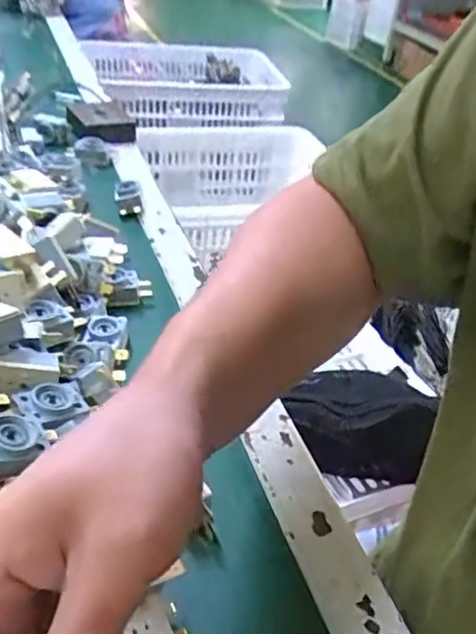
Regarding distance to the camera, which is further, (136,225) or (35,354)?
(136,225)

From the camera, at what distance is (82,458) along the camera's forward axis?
0.184 m

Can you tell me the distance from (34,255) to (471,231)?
0.903ft

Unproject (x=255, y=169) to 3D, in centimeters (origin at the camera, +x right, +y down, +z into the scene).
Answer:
(3.7, -30.8, 137.4)

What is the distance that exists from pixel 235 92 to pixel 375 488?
47.66 inches

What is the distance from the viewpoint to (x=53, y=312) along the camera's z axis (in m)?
0.414

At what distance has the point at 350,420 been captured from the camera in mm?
635

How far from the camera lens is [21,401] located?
33.9cm

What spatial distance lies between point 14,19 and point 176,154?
421 mm

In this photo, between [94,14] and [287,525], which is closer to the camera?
[287,525]

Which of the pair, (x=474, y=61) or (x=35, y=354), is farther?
(x=35, y=354)

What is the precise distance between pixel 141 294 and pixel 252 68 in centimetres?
136.9

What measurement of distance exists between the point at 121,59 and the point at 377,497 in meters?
1.512

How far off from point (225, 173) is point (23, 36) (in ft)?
1.571

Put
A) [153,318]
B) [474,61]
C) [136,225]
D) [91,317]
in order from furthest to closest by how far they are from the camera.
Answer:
[136,225] → [153,318] → [91,317] → [474,61]

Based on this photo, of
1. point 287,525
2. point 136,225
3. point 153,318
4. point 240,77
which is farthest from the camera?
point 240,77

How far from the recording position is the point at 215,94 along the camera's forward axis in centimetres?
156.7

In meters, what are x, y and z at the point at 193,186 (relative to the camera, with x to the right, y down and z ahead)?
(-0.096, -0.271, 1.362)

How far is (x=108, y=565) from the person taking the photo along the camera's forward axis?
6.16 inches

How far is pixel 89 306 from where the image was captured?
476 mm

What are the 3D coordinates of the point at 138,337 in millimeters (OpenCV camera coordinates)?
(-82, 18, 512)

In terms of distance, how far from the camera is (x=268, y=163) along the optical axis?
137.7 centimetres

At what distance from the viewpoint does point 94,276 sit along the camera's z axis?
0.486 meters
